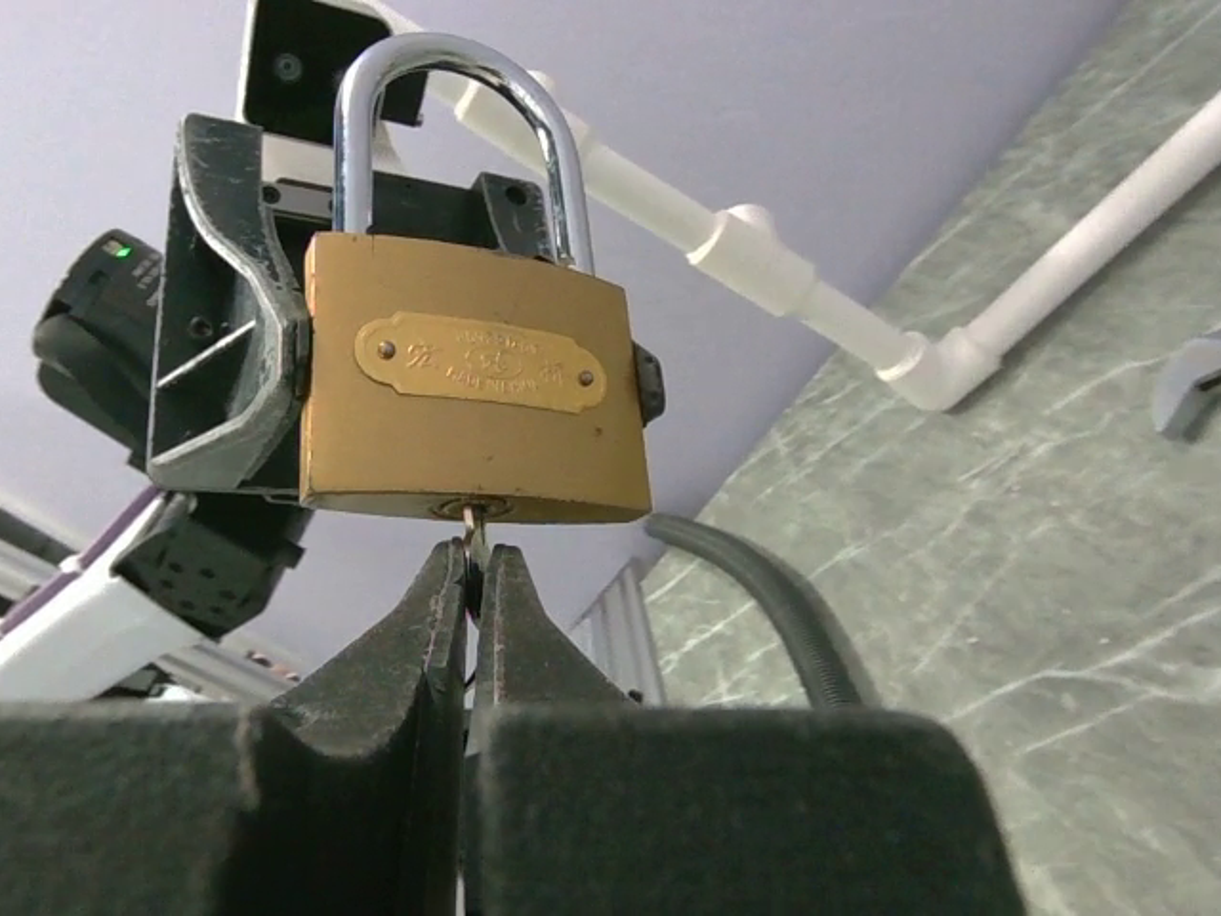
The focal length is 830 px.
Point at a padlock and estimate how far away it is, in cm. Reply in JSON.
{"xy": [474, 392], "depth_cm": 14.9}
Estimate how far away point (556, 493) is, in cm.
15.2
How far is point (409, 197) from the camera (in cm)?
25.1
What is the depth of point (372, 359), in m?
0.14
